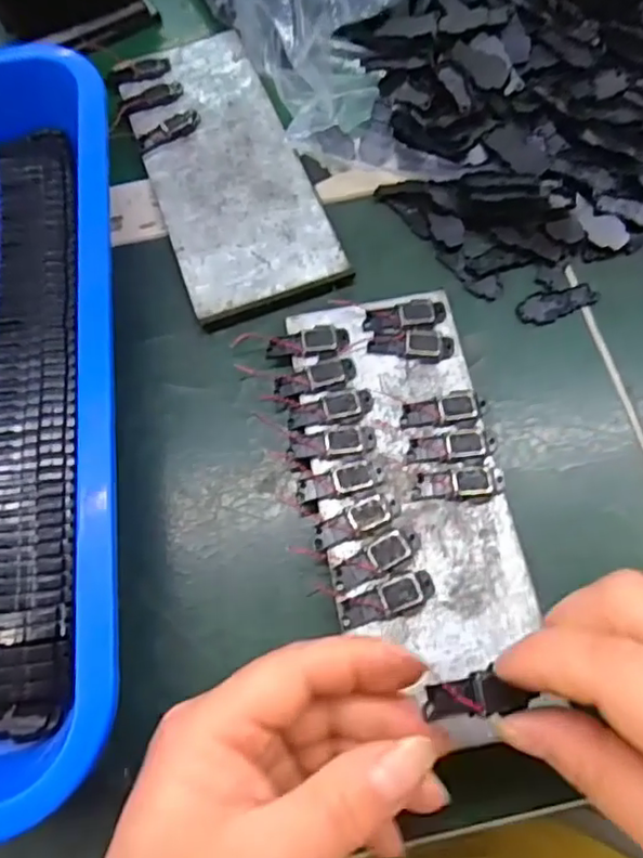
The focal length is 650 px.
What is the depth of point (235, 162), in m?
0.352
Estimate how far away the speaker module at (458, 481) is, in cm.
27.6
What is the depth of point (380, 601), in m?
0.256
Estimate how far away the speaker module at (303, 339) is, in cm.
30.6
